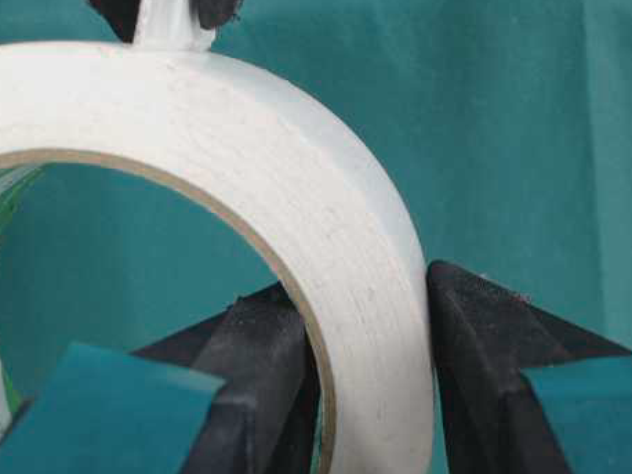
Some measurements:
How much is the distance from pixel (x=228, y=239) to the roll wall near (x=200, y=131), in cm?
roughly 14.5 cm
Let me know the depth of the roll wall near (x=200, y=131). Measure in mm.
118 mm from the camera.
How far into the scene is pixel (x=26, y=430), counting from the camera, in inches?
3.2 in or so.
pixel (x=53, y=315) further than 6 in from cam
Yes.
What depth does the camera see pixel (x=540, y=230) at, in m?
Pixel (x=540, y=230) sits about 0.256 m away.
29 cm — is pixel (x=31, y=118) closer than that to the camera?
Yes.
